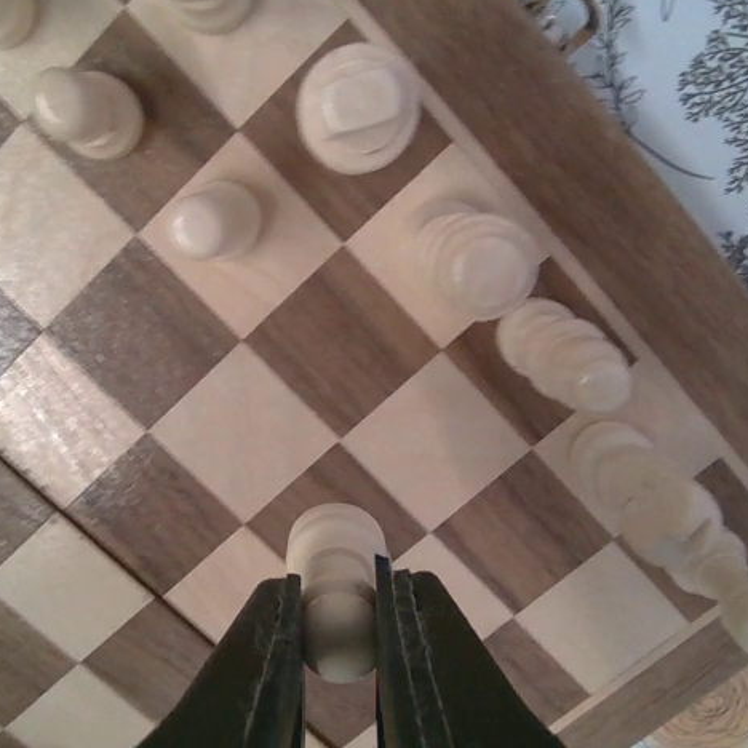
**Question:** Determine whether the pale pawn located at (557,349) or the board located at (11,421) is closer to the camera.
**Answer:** The pale pawn.

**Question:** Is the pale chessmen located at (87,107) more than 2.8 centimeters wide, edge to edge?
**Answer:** No.

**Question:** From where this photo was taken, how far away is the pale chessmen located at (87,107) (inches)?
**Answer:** 4.4 inches.

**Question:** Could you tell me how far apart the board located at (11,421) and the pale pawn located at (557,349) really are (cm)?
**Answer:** 11.6 centimeters.

